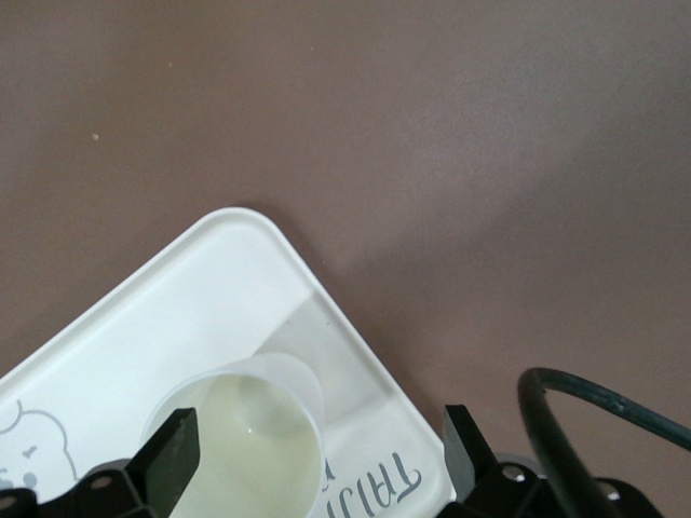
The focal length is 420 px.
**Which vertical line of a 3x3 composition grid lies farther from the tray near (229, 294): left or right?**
right

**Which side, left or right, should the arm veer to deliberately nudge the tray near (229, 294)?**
left

